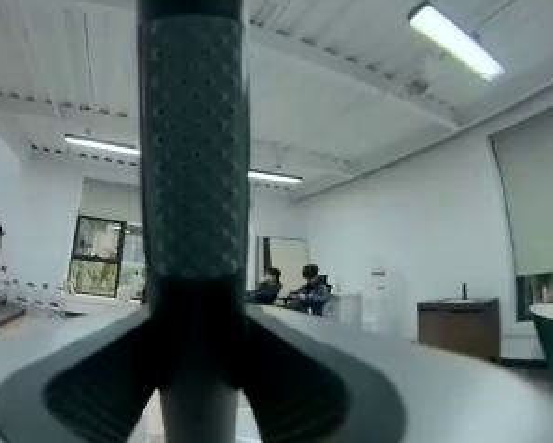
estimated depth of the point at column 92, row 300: 3.94 m
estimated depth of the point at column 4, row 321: 2.41 m
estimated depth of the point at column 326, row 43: 2.02 m
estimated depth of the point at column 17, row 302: 3.20 m
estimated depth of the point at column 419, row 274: 3.69 m
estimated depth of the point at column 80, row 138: 2.76 m
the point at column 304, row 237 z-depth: 5.70 m
